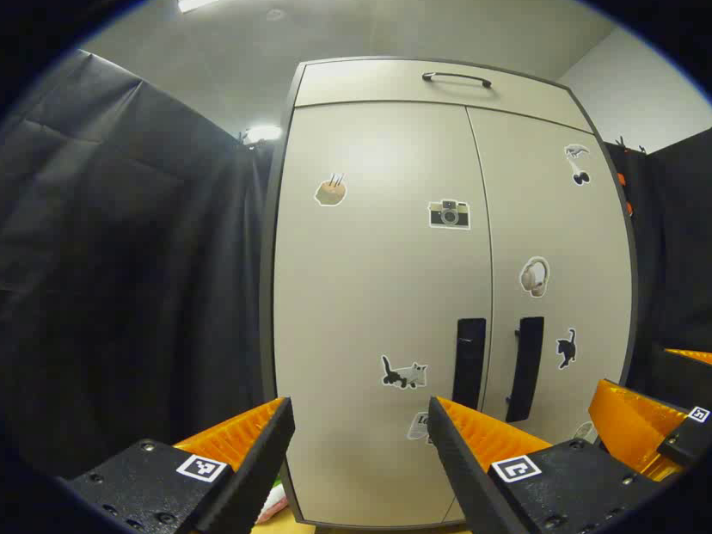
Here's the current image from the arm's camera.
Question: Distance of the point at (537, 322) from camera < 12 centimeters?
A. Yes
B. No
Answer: B

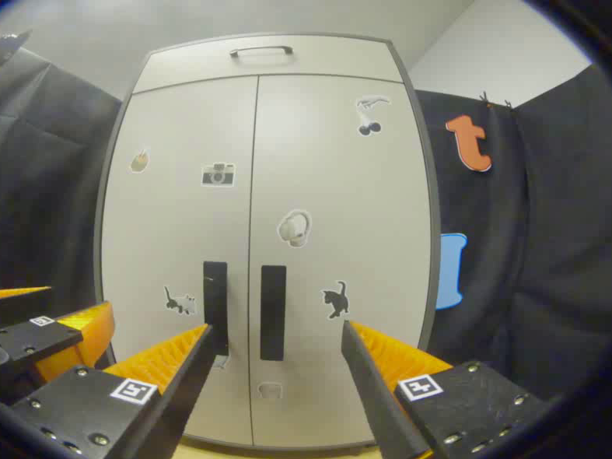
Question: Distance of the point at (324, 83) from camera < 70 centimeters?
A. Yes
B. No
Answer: A

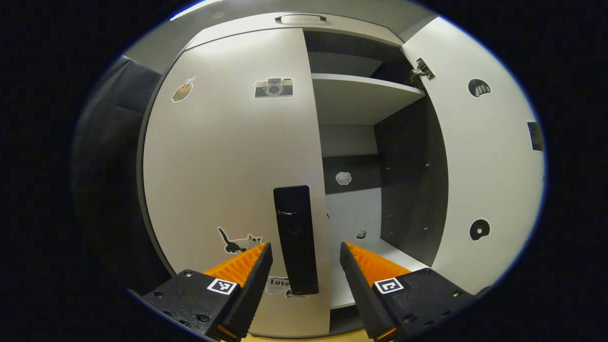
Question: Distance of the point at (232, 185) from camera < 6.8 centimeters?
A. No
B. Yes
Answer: A

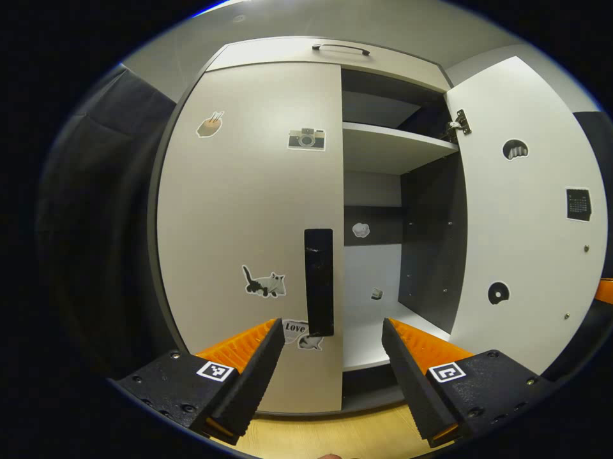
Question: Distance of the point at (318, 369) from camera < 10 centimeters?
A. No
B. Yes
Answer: A

